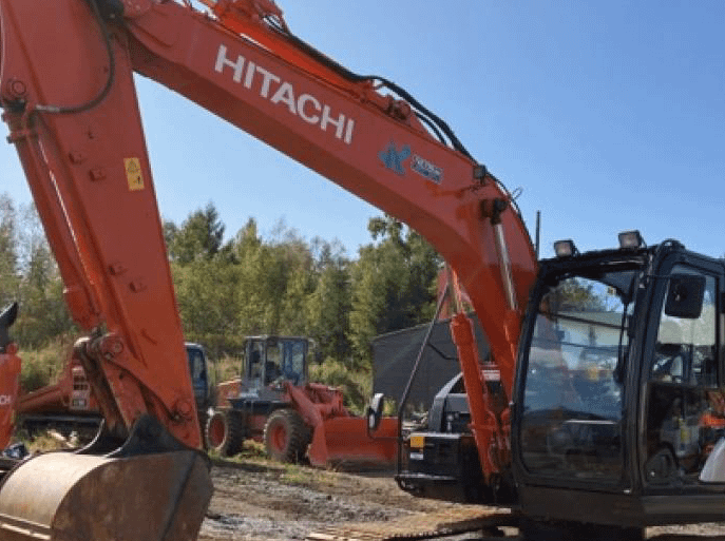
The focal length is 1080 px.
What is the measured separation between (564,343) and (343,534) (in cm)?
207

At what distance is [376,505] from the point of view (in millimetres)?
13916

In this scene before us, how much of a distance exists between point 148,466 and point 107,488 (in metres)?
0.22

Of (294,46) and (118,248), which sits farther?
(294,46)

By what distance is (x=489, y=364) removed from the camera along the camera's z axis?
714 cm

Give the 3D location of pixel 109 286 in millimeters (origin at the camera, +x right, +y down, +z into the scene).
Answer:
(-1205, 76, 5156)

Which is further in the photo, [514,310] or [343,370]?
[343,370]

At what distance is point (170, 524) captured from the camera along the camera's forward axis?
4.59 metres

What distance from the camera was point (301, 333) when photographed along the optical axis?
48.2 m

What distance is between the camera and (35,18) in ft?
17.3

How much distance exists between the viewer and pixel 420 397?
69.1ft

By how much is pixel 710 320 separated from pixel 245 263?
39.6 m

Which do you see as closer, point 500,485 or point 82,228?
point 82,228

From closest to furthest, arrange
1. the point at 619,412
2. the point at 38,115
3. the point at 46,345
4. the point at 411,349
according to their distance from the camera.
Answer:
the point at 38,115 < the point at 619,412 < the point at 411,349 < the point at 46,345

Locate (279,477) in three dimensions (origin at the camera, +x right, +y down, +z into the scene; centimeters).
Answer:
(-130, 322, 1670)

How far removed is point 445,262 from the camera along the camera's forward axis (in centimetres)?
707

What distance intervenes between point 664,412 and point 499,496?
1.34 meters

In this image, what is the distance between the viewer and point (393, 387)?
29.7 metres

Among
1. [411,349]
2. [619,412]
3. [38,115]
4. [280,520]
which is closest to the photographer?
[38,115]

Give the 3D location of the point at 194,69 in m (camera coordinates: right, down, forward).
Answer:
(-0.90, -1.08, 5.83)

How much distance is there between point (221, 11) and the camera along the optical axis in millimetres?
6241

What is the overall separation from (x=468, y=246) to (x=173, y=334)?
231 cm

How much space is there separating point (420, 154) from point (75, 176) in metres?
2.33
